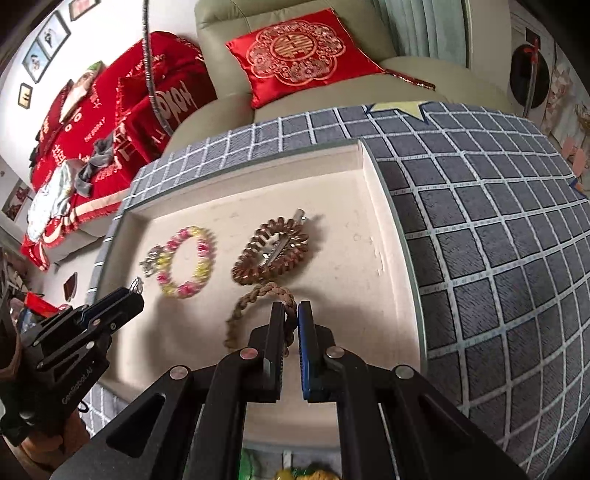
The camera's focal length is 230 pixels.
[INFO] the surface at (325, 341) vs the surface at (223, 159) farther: The surface at (223, 159).
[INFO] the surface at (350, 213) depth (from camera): 17.3 centimeters.
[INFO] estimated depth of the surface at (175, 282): 19.0 centimeters.
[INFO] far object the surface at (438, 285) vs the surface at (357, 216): The surface at (357, 216).
